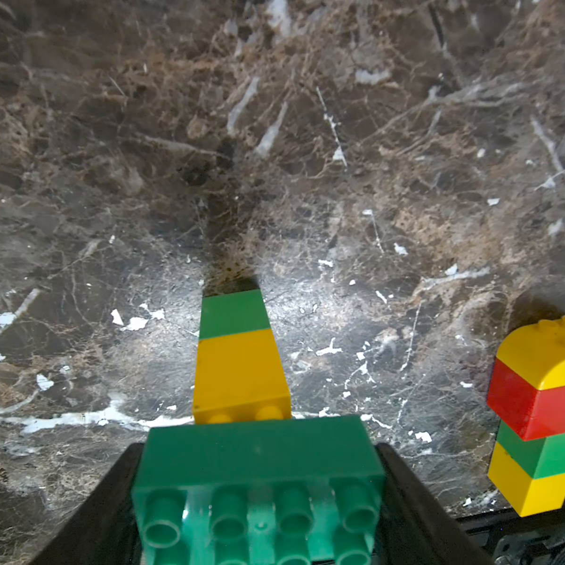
In which lateral direction, left or right, does the small green brick at (550, 456) sit relative to the gripper? Answer in JSON. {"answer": "right"}
Work out how much the end effector should move sideways and vertically to point at the yellow brick at (239, 377). Measure in mm. A rough figure will do. Answer in JSON. Use signs: + is right and down. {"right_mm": -6, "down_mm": -10}
What is the projected distance from the fingertips to the yellow brick at (239, 377) along the approach direction (mm)? A rough figure will do. Answer in JSON. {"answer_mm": 23}
gripper pushed 95 mm where it points... still short of the small green brick at (550, 456)? Answer in JSON. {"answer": false}
